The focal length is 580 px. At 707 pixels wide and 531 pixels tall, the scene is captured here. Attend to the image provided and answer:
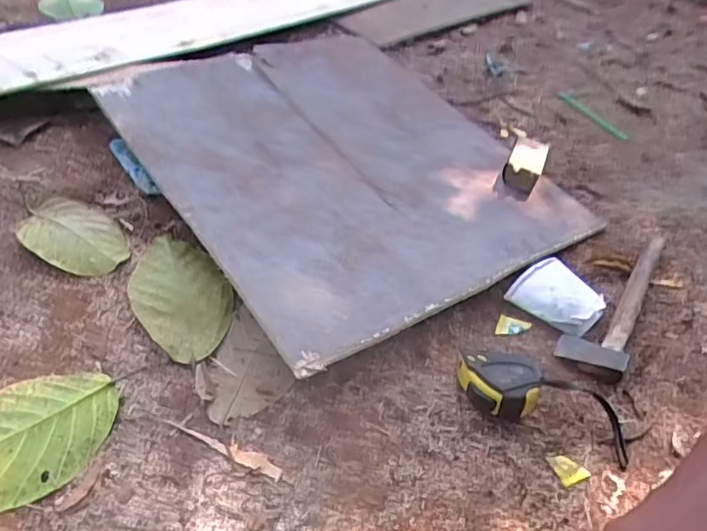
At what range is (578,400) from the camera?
0.607 metres

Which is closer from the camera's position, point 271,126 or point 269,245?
point 269,245

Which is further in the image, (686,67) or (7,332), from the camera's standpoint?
(686,67)

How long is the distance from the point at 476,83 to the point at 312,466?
2.679ft

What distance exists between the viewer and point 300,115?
88.4 cm

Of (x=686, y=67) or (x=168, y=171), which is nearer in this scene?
(x=168, y=171)

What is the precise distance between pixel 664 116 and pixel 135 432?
1041 mm

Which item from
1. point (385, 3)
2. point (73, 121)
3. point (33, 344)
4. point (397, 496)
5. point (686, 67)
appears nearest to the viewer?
point (397, 496)

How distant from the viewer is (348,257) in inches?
26.46

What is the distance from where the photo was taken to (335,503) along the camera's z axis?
0.513 metres

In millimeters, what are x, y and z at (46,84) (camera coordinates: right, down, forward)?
(-458, -270, 862)

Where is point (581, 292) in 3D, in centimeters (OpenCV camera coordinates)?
(27.9, 3.3, 70.5)

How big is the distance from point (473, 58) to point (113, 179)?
0.742m

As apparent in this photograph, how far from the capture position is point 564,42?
1306 mm

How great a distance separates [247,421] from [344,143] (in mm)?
447

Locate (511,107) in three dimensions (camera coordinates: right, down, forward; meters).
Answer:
(0.280, -0.280, 1.028)

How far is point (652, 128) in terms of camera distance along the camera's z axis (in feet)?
3.410

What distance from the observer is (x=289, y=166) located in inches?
31.27

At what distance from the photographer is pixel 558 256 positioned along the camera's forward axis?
2.453ft

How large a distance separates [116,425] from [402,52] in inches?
34.66

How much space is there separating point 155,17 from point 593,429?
40.23 inches

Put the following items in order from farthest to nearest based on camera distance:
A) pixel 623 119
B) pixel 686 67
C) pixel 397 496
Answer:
pixel 686 67 → pixel 623 119 → pixel 397 496

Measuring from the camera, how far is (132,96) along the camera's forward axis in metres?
0.858
